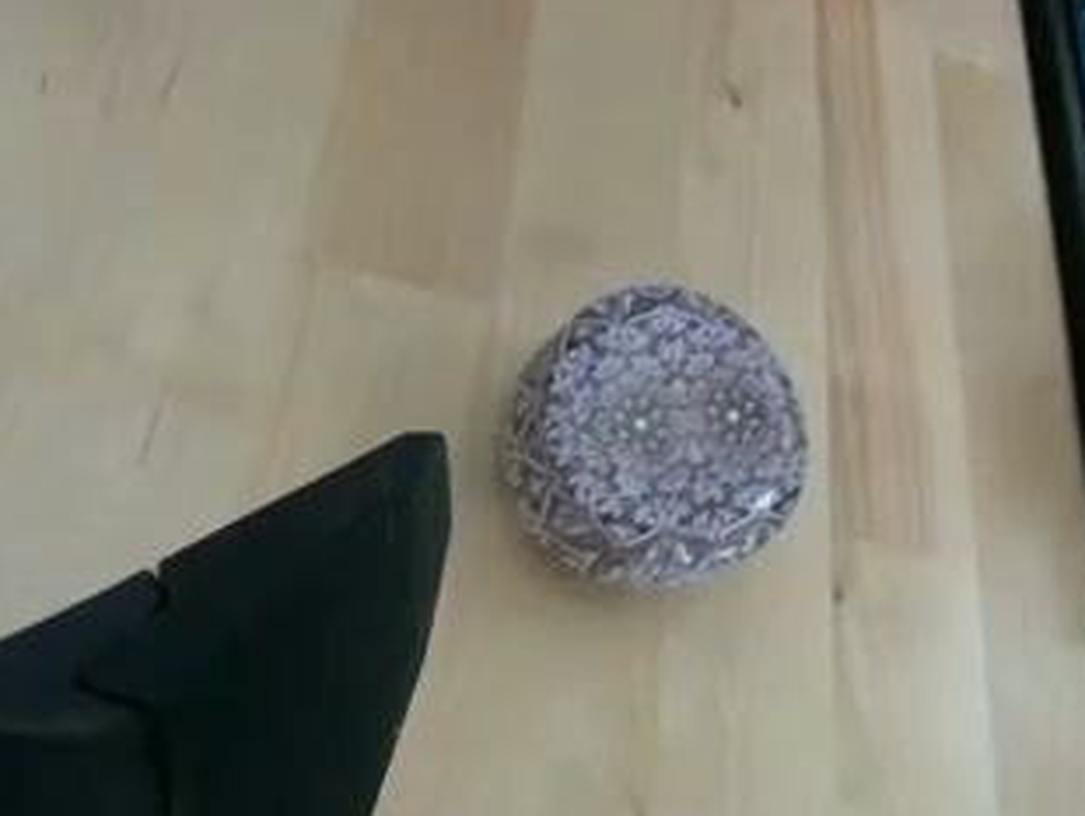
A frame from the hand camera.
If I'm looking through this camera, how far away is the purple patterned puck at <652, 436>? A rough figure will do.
24 cm
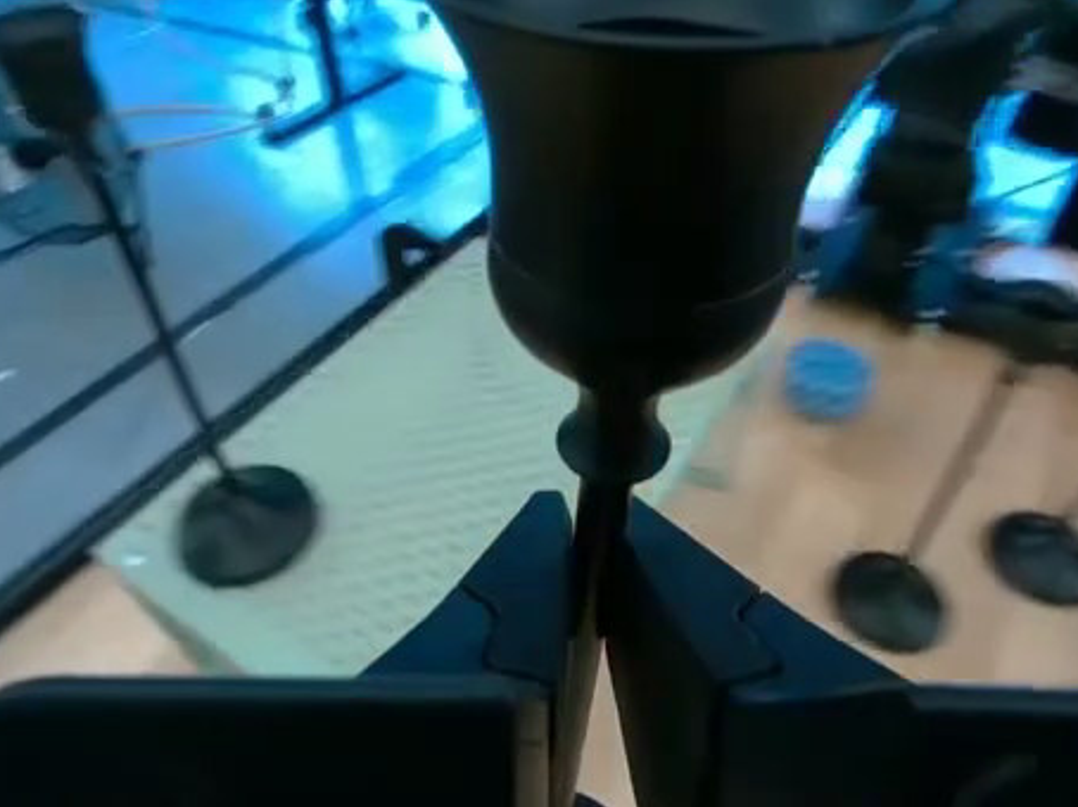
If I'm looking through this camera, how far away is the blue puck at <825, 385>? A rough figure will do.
58 cm
